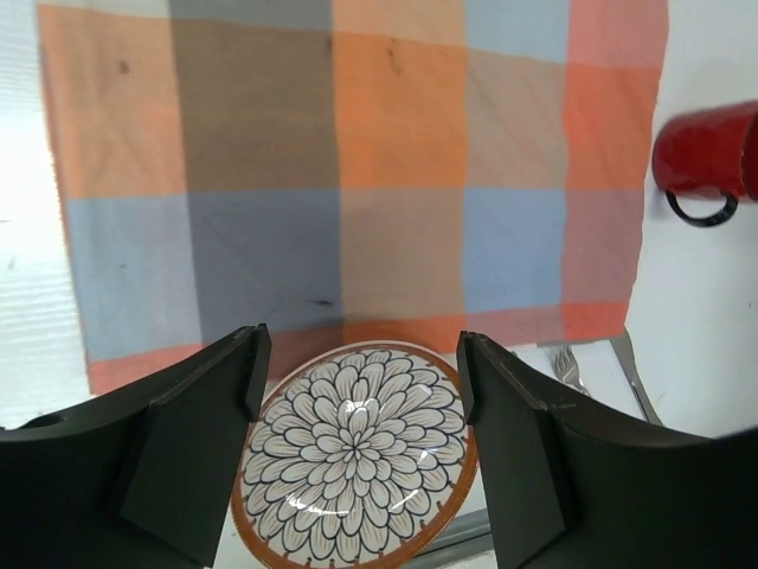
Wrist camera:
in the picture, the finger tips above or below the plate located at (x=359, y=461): Above.
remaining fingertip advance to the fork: 15cm.
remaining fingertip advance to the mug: 27cm.
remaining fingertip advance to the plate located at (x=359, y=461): 5cm.
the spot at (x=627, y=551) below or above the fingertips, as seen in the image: Below.
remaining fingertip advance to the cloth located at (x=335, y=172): 19cm.
